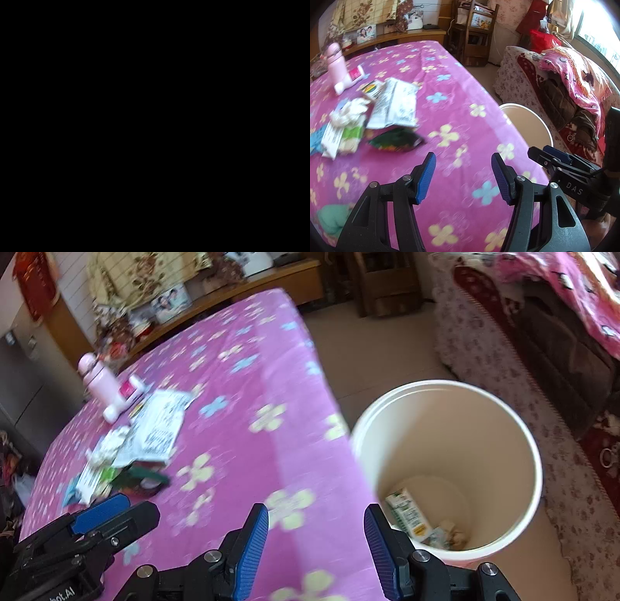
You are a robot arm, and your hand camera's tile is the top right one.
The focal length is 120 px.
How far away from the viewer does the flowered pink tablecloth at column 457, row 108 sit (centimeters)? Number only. 24.9
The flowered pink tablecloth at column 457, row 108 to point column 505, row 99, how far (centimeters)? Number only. 80.8
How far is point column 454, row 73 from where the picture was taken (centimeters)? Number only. 34.1
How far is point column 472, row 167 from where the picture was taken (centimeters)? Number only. 17.9
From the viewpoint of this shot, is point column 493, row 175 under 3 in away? Nope
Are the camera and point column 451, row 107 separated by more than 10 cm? Yep
